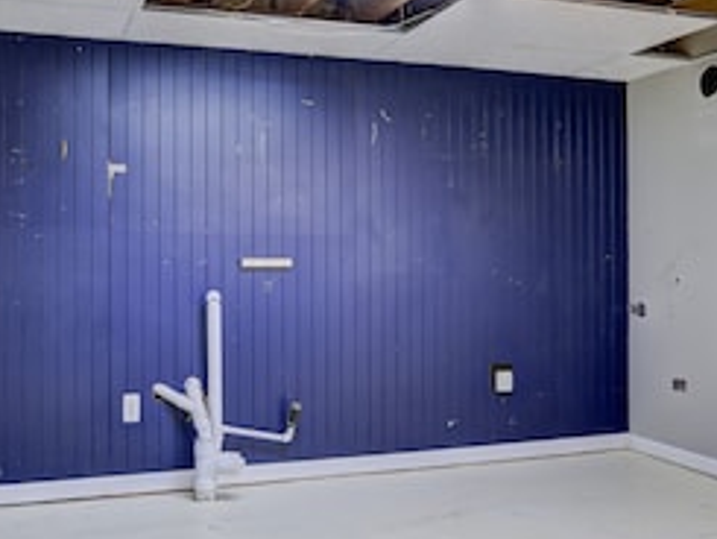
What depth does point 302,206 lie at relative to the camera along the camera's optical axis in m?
4.38

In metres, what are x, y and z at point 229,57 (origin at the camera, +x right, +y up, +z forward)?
(-0.68, 1.11, 4.23)

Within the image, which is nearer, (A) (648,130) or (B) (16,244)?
(B) (16,244)

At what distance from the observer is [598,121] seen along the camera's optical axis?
202 inches

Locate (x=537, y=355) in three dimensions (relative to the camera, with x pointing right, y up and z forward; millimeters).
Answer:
(1036, -506, 4957)

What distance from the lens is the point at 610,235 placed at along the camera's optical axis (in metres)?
5.16

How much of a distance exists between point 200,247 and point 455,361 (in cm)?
161

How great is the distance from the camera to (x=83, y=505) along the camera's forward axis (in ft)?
12.5

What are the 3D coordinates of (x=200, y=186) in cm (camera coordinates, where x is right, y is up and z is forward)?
(-82, 43, 416)

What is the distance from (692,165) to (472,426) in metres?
1.90

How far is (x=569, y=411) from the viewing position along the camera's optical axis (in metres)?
5.04

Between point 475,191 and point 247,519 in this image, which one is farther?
point 475,191

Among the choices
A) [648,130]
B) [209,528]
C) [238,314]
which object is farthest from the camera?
[648,130]

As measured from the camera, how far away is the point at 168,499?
156 inches

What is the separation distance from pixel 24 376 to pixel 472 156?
2.70 meters

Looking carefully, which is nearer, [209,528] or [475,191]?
[209,528]

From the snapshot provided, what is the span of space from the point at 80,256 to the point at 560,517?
2.55 m

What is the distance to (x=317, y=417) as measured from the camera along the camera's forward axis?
4.41 m

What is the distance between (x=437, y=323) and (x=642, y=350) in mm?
1309

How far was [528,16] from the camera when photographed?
12.4ft

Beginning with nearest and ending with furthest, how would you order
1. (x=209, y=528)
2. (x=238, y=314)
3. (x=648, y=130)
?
(x=209, y=528)
(x=238, y=314)
(x=648, y=130)

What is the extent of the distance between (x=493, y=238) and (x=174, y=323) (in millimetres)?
1912

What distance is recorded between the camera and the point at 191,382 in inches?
156
